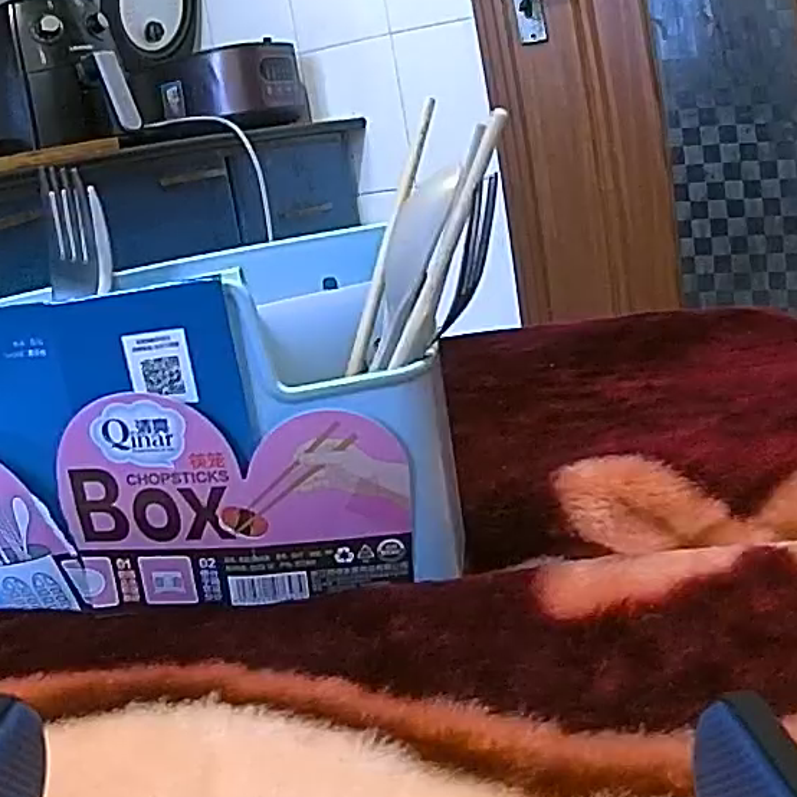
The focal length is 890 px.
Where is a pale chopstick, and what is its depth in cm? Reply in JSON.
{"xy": [486, 138], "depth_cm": 25.7}
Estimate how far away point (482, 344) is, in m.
0.56
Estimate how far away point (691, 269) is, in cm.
142.1
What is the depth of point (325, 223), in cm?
155.7
